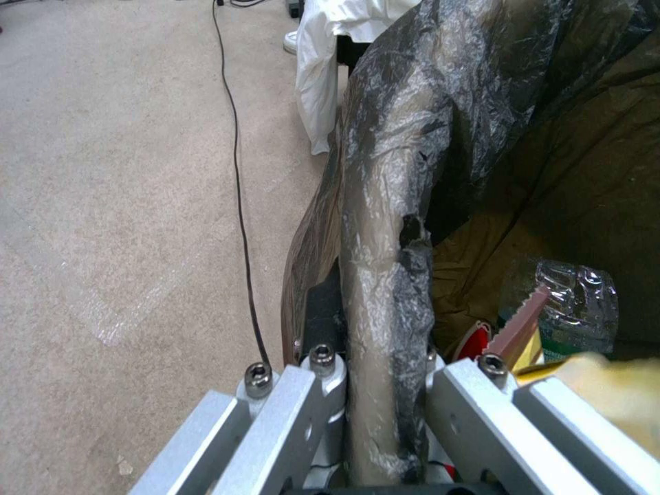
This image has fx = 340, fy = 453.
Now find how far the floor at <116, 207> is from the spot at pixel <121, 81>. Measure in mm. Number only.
454
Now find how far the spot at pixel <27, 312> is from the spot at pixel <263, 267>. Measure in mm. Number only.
427
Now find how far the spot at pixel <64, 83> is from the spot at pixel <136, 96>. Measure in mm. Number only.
232
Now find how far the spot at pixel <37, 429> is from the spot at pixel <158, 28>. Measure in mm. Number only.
1116
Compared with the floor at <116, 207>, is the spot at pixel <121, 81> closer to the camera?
no
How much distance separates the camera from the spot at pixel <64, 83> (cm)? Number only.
100.7
